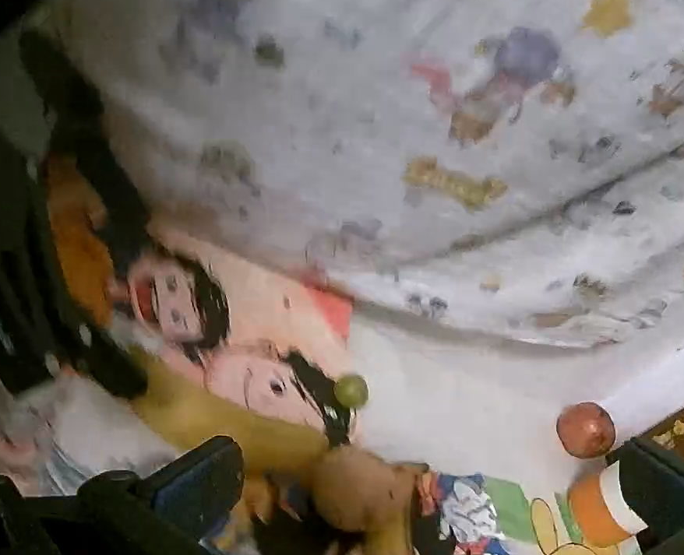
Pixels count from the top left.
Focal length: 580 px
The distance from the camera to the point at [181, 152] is 33.7 cm.
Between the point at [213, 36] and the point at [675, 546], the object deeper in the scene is the point at [213, 36].
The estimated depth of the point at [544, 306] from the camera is 46.4 cm.
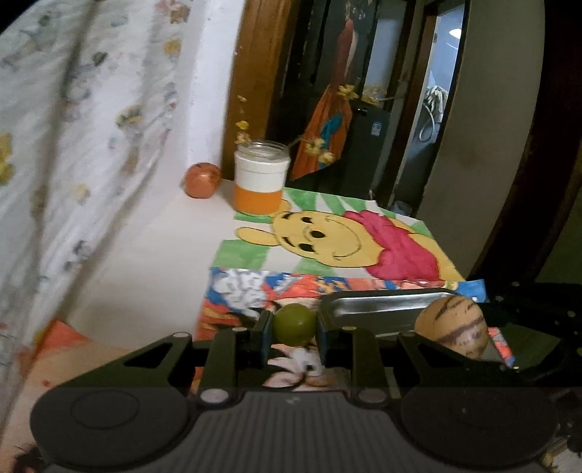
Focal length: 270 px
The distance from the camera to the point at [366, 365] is 7.6 cm.
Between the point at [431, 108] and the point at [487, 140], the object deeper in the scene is the point at [431, 108].
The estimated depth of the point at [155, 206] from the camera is 37.3 cm.
